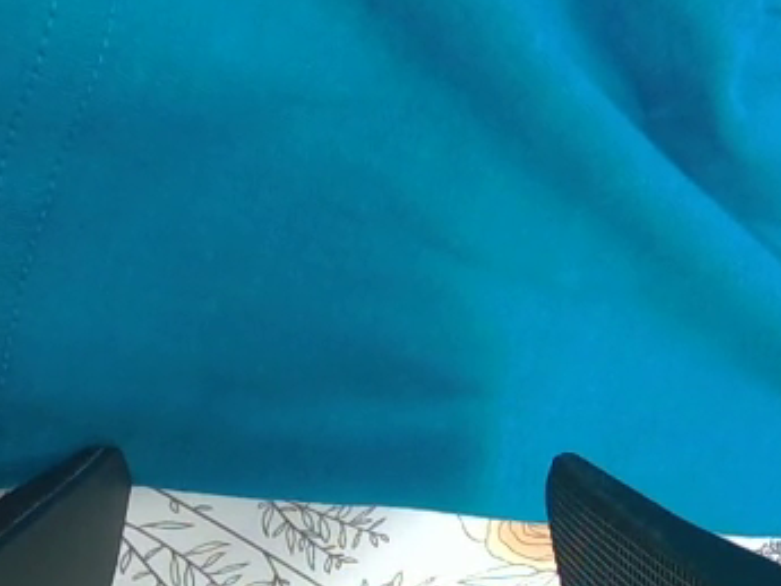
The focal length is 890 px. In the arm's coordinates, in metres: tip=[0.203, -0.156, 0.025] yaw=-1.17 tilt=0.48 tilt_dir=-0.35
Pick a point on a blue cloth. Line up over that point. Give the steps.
Blue cloth: at (385, 159)
Where the gripper would land: (307, 437)
Gap right in the picture ≈ 0.013 m
Gap up in the picture ≈ 0.050 m
Picture right, in the arm's axes = (cos(yaw), sin(yaw)) = (cos(-1.17), sin(-1.17)) = (0.390, -0.921)
Picture up, in the arm's axes = (-sin(yaw), cos(yaw)) = (0.921, 0.390)
Move = gap right × picture right + gap up × picture up = 0.013 × (0.390, -0.921) + 0.050 × (0.921, 0.390) = (0.051, 0.008) m
New position = tip + move = (0.203, -0.156) + (0.051, 0.008) = (0.254, -0.148) m
Distance to move = √(0.051² + 0.008²) = 0.052 m
Lined up before moving (within 0.02 m)? 0.052 ≥ 0.02, so no
